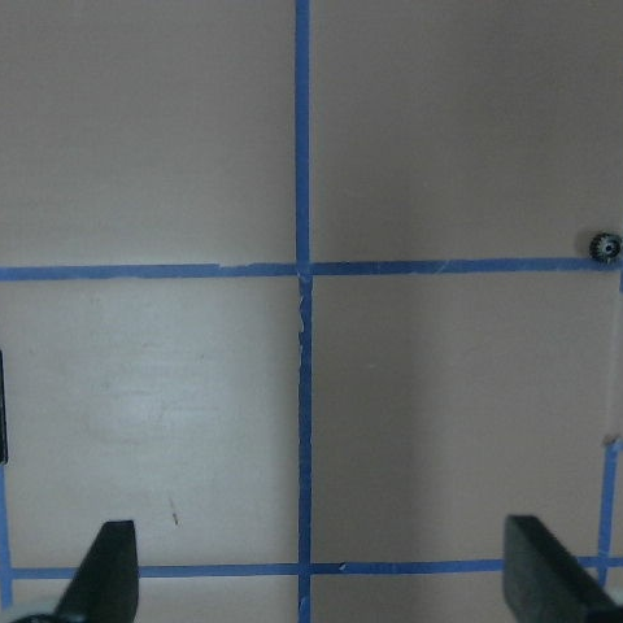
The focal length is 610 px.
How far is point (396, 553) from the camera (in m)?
0.487
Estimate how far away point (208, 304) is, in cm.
44.9
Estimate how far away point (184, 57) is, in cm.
41.6
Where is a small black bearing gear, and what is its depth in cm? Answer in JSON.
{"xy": [605, 249], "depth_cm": 44.1}
